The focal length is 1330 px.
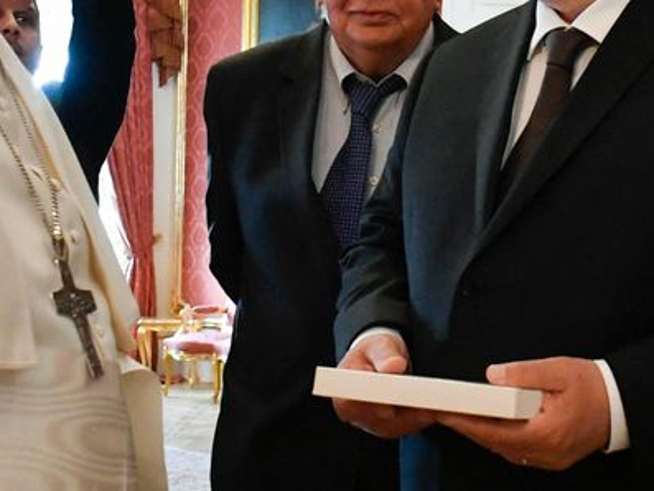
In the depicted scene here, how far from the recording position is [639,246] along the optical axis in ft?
4.89

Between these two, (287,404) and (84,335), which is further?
(287,404)

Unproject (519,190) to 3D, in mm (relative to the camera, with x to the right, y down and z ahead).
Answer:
(226, -65, 1541)

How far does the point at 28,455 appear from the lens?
1.20m

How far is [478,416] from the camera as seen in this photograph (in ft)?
4.37

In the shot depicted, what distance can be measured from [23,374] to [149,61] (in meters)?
9.49

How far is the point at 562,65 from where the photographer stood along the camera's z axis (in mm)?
1642

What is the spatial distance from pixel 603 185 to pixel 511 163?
15cm

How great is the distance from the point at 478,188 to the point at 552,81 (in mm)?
164

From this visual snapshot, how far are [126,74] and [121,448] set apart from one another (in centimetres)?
127

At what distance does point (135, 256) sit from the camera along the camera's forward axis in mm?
10495

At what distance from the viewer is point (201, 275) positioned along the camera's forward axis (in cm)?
1053

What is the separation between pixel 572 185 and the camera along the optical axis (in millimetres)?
1526

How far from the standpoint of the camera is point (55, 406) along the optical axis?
123 cm

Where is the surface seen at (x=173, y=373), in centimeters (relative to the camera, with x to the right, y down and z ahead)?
(-121, 100, 1061)

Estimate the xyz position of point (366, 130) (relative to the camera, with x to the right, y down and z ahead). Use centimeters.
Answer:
(7, -21, 244)

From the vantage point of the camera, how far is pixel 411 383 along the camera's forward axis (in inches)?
51.9

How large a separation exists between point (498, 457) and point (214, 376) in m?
8.53

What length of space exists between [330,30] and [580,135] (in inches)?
43.1
